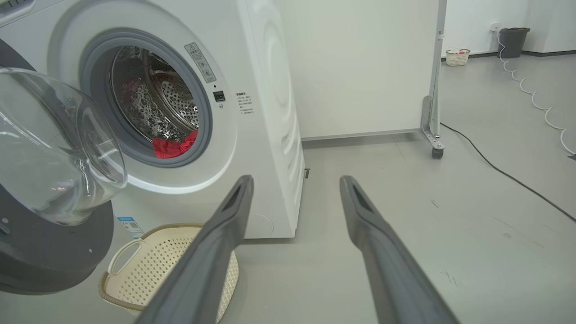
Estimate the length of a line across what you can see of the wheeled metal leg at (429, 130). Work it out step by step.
Actual size ≈ 23.9 cm
Edge pixels: (422, 103), (437, 158)
Size in pixels = √((437 - 422)² + (158 - 103)²) = 57 px
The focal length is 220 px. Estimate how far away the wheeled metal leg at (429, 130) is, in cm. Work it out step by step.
Distance from the camera = focal length · actual size / size in pixels = 220 · 23.9 / 57 = 92.2 cm
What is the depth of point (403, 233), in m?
0.599
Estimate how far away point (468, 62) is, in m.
2.015
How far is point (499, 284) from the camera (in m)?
0.440
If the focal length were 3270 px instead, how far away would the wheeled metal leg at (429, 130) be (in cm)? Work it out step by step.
Distance from the camera = focal length · actual size / size in pixels = 3270 · 23.9 / 57 = 1371.1 cm
